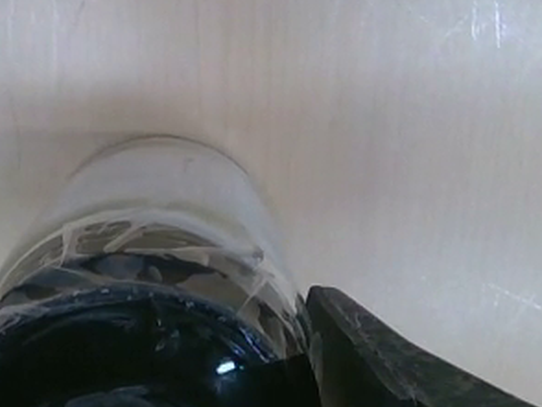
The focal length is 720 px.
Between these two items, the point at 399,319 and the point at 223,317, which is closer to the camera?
the point at 223,317

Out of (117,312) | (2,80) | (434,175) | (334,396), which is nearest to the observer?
(117,312)

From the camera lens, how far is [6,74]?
7.59 inches

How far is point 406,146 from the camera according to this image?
21.2cm

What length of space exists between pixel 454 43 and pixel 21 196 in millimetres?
129

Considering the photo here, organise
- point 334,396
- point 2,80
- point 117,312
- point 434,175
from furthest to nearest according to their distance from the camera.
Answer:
point 434,175 > point 2,80 > point 334,396 > point 117,312

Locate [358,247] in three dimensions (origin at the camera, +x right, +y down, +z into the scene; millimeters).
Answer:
(25, 13, 219)

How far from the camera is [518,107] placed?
21.3cm

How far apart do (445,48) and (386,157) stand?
3.3 cm

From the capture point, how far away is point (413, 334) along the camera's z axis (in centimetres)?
22.8

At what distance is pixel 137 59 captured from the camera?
0.20 metres

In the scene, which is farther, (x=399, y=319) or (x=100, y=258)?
(x=399, y=319)

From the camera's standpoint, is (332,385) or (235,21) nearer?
(332,385)

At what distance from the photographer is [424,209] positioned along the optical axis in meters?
0.22

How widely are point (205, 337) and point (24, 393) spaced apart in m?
0.03

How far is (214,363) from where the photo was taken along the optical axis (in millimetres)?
96

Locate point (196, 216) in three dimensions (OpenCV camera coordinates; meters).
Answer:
(-0.014, 0.002, 0.132)

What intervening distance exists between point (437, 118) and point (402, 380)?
0.13 m

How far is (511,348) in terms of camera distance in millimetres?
234

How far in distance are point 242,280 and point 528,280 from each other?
0.473 feet

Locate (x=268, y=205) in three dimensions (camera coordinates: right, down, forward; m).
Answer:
(-0.001, 0.001, 0.211)

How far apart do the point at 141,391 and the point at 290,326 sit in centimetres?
2.8

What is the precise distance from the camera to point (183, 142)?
7.89 inches
